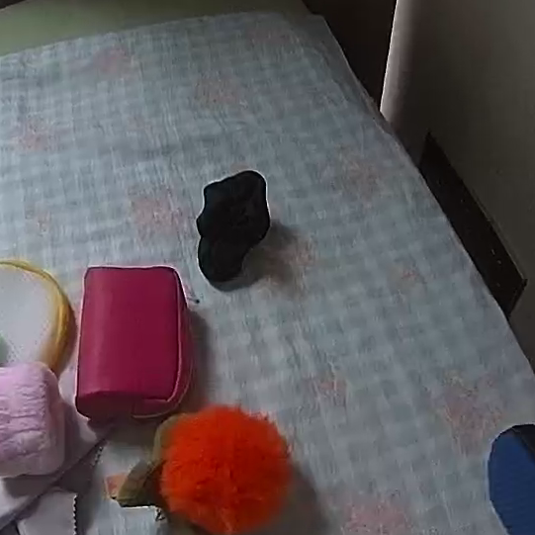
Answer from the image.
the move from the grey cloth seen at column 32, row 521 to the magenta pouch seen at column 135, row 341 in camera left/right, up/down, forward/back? Right 0.064 metres, then up 0.112 metres, then forward 0.036 metres
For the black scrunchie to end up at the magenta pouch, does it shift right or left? Left
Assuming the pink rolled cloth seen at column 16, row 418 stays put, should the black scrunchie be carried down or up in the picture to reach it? Down
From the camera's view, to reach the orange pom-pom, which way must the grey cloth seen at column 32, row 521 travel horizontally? Right
